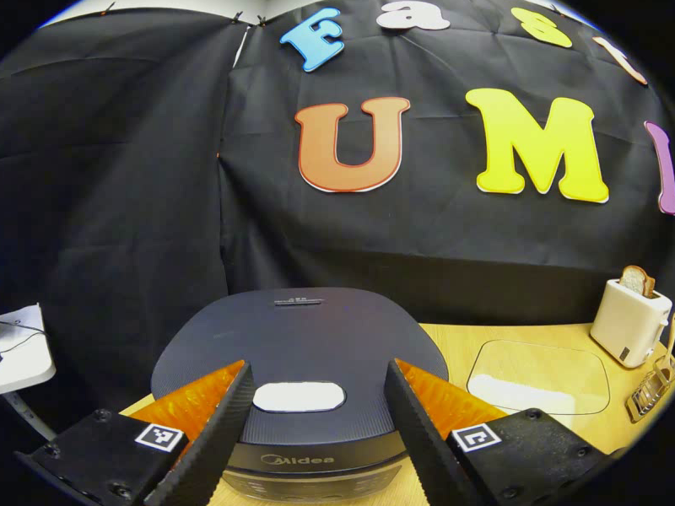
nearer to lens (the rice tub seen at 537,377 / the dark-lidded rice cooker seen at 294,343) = dark-lidded rice cooker
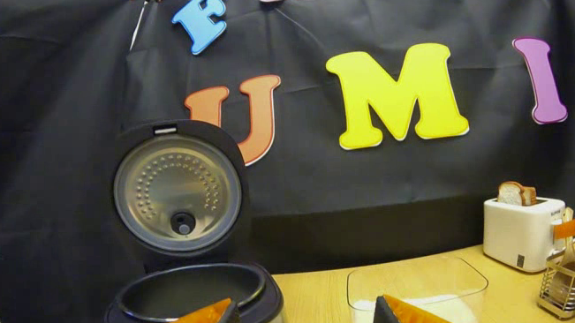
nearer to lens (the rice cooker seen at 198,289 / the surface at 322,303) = rice cooker seen at 198,289
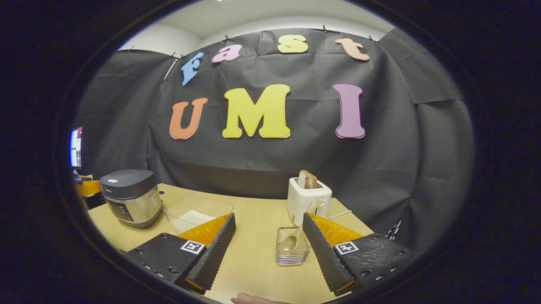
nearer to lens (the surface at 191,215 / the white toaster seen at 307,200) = white toaster seen at 307,200
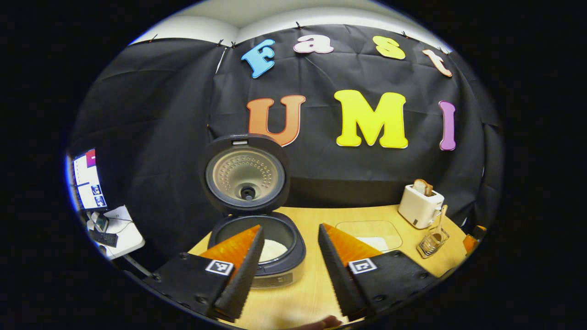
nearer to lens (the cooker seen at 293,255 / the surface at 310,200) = cooker seen at 293,255
